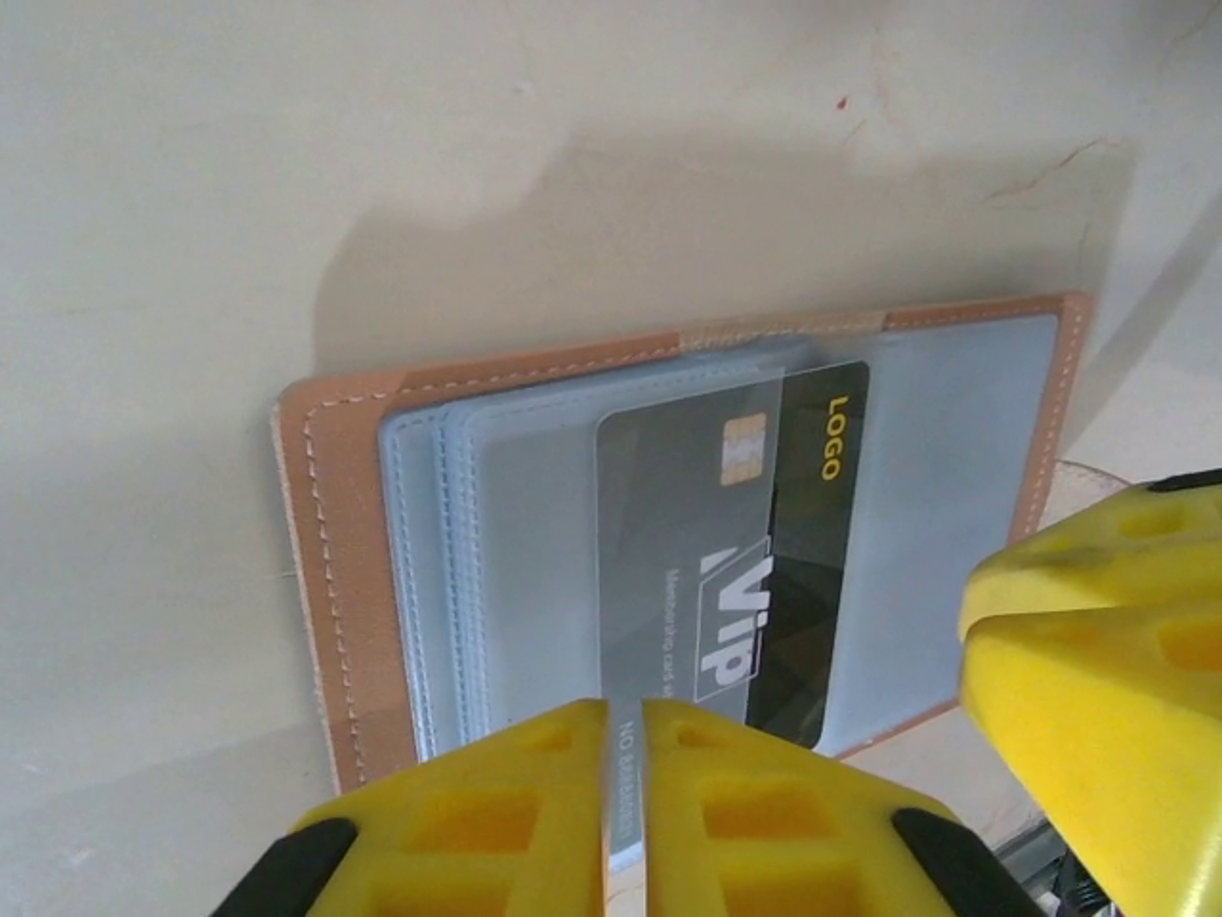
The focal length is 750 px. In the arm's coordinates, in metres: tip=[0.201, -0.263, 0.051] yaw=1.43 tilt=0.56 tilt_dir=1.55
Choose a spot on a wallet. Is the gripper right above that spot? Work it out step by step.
Wallet: at (478, 505)
Spot straight below the gripper: (537, 637)
Offset right in the picture ≈ -0.007 m
Offset up in the picture ≈ 0.023 m
Picture right, in the arm's axes = (cos(yaw), sin(yaw)) = (cos(1.43), sin(1.43)) = (0.140, 0.990)
Picture up, in the arm's axes = (-sin(yaw), cos(yaw)) = (-0.990, 0.140)
Move = offset right * picture right + offset up * picture up = -0.007 * (0.140, 0.990) + 0.023 * (-0.990, 0.140) = (-0.024, -0.004) m
New position = tip + move = (0.201, -0.263) + (-0.024, -0.004) = (0.177, -0.267) m
Distance to move = sqrt((-0.024)^2 + (-0.004)^2) = 0.024 m
Lined up (within 0.02 m)? 0.024 >= 0.02, so no
